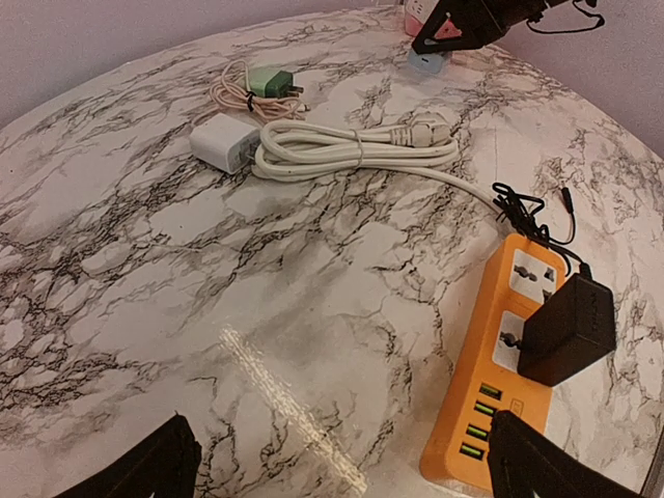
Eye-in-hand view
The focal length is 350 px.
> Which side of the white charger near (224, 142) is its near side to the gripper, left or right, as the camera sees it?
Right.
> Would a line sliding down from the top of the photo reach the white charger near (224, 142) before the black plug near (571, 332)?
Yes.
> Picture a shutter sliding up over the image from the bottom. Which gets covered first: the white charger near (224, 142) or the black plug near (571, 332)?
The black plug.
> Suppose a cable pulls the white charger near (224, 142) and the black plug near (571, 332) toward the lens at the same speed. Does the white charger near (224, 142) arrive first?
No.
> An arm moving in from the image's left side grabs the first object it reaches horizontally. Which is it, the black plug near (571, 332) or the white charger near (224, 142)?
The white charger.
